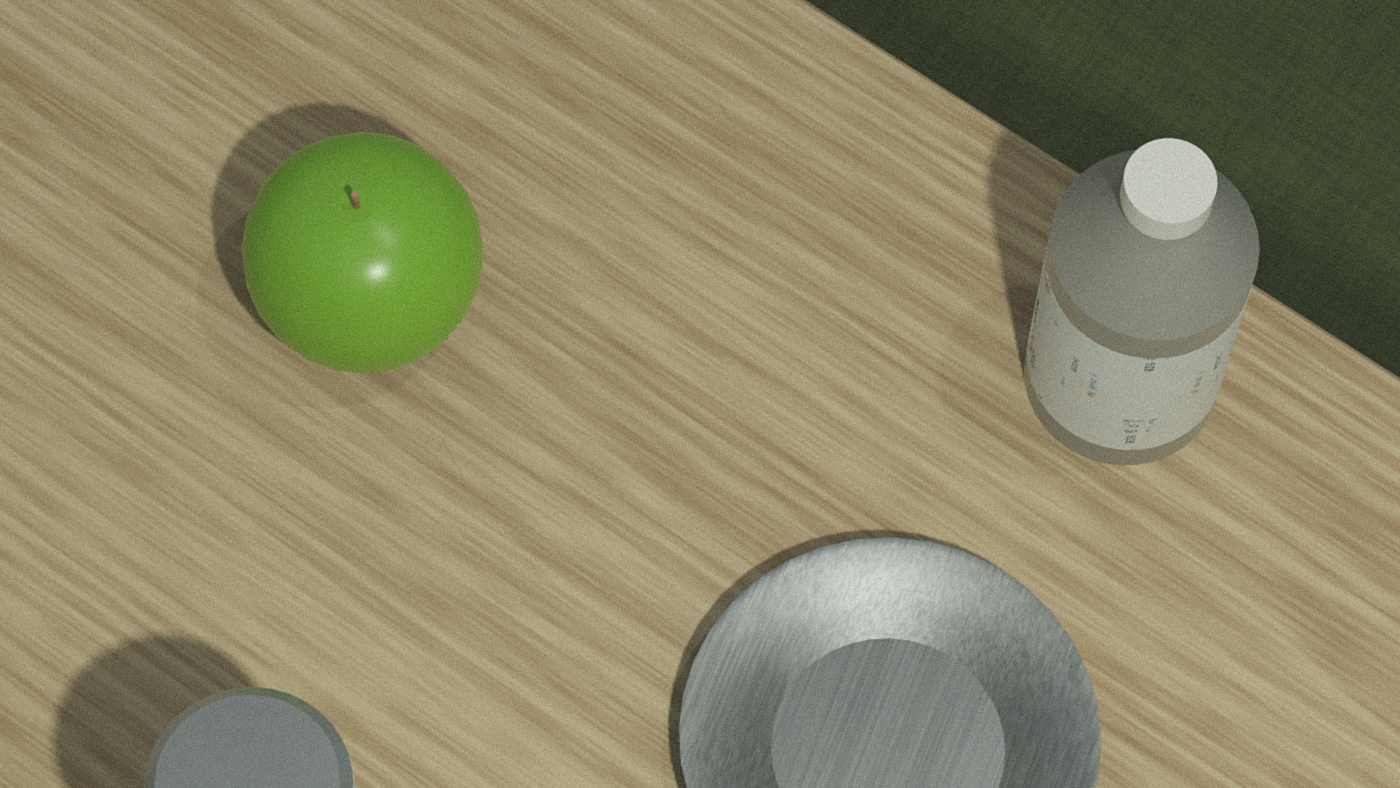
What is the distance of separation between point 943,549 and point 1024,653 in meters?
0.04

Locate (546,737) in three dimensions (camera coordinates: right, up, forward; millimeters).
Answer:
(-52, -117, 1568)

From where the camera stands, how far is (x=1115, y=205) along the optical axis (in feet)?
4.89

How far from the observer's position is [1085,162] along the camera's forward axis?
2.68 m

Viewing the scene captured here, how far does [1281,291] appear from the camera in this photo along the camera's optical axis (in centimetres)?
265.1

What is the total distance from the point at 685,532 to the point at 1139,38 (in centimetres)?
117.6

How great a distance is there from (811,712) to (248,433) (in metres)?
0.22

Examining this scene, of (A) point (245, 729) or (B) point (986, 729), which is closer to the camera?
(A) point (245, 729)

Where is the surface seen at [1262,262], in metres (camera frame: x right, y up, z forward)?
(0.326, 0.076, 2.658)

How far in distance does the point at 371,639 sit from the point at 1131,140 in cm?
118.9

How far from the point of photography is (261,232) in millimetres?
1569

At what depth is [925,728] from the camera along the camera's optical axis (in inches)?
61.66

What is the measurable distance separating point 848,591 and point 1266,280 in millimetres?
1121

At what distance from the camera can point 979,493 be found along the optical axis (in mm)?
1603

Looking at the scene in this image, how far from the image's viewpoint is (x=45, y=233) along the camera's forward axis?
1.64 meters

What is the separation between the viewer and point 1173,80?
2702mm

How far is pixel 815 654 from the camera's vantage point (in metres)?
1.57

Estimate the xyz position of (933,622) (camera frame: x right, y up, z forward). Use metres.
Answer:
(0.080, -0.079, 1.576)

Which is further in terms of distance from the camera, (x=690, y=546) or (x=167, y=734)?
(x=690, y=546)

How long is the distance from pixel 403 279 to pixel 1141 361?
0.825 feet
